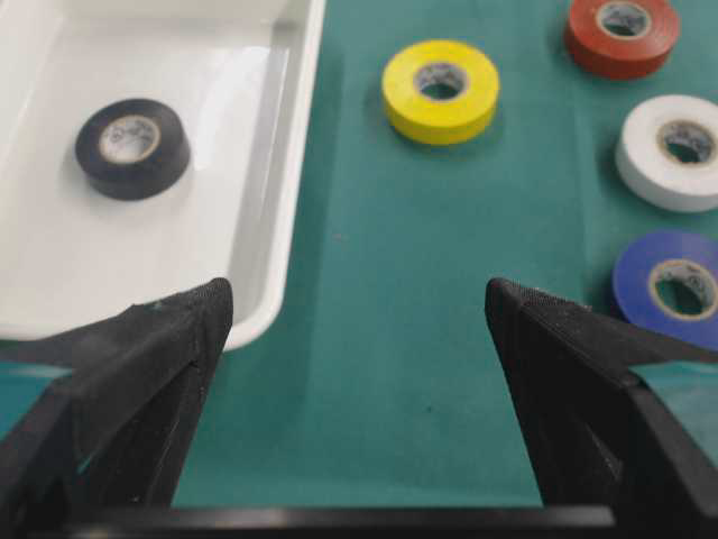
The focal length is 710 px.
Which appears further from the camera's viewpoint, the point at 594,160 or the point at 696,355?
the point at 594,160

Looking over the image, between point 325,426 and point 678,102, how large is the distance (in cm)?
29.6

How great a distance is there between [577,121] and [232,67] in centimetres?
23.6

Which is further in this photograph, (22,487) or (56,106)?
(56,106)

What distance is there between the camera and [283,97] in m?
0.48

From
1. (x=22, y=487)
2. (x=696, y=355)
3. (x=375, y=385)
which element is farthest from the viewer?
(x=375, y=385)

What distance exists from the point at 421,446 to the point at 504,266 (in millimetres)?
117

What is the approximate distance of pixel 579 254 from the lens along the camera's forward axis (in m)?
0.42

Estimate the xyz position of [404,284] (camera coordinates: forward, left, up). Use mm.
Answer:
(411, -33, -12)

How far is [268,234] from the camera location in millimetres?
399

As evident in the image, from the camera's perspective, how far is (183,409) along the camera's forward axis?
13.7cm

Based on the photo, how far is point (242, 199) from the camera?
1.450 ft

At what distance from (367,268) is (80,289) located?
0.17 m

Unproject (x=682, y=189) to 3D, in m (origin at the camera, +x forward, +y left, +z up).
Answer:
(0.414, -0.195, 0.043)

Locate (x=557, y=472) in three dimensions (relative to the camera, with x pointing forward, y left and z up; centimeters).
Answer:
(12.7, -3.7, -3.7)

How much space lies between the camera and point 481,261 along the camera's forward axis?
0.42 metres

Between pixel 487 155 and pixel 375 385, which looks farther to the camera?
pixel 487 155

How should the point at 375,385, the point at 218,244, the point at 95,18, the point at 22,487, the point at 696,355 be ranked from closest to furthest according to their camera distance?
1. the point at 22,487
2. the point at 696,355
3. the point at 375,385
4. the point at 218,244
5. the point at 95,18

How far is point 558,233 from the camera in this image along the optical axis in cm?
42.4

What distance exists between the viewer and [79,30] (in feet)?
1.71

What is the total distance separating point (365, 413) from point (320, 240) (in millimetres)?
110

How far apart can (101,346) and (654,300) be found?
0.34 metres

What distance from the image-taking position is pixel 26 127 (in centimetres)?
47.6
